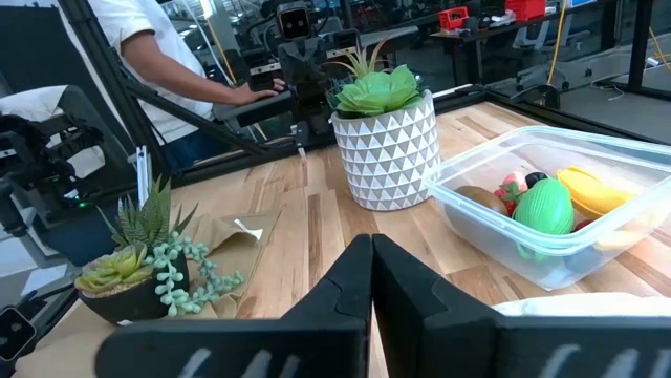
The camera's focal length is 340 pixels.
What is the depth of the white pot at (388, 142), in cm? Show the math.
True size ≈ 12.1 cm
Edge pixels: (344, 167), (438, 143)
Size in pixels = √((438 - 344)² + (167 - 143)²) = 97 px
Distance = focal length × true size / size in pixels = 340 × 12.1 / 97 = 42.4 cm
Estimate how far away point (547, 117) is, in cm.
56.1
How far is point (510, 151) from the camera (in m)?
0.392
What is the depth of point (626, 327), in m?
0.035
